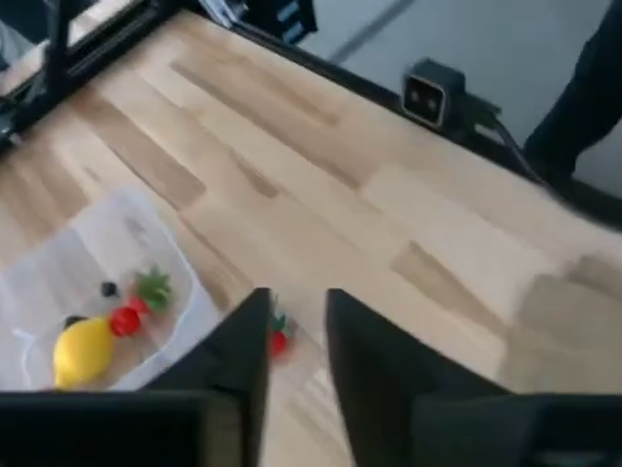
### What is the projected distance from the fingertips to the container near 0,330 along the approach direction? Measure in metres.
Roughly 0.247 m.

### side-to-side offset of the red strawberry near 125,322 from fingertips
Measure in metres.
0.128 m left.

### Sideways distance, fingertips to the container near 0,330? Measure in metres.
0.267 m left.

### Across and up/down, how far is the yellow toy lemon near 84,348 from where the TCP is pointing? Measure in metres.
0.156 m left, then 0.140 m down.

